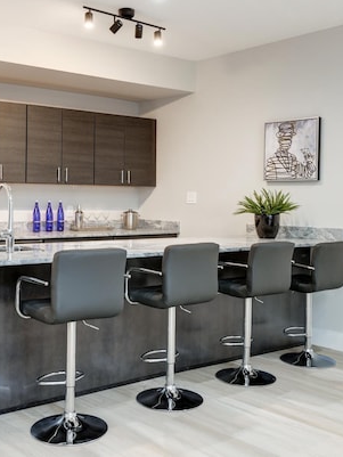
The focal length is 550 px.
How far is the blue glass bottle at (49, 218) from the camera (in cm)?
573.0
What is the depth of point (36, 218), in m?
5.66
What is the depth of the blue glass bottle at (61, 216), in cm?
580.9
